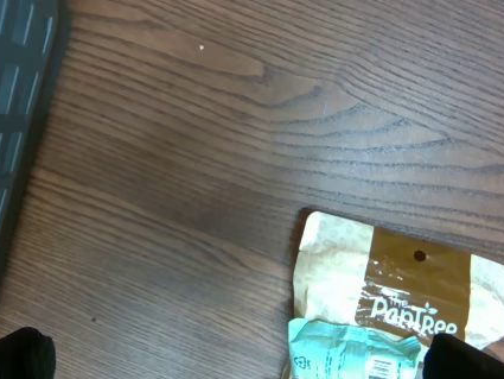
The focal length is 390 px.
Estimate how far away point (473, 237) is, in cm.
26.8
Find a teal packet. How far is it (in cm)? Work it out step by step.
Position in the image: (355, 367)
Edge pixels: (294, 373), (414, 377)
Span in the image = sqrt((414 - 294)^2 + (377 - 373)^2) = 120 px
Real span: about 7.4 cm
Distance = focal length * real span / span in the image = 390 * 7.4 / 120 = 24.1 cm
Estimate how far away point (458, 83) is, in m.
0.251
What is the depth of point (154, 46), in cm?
26.0
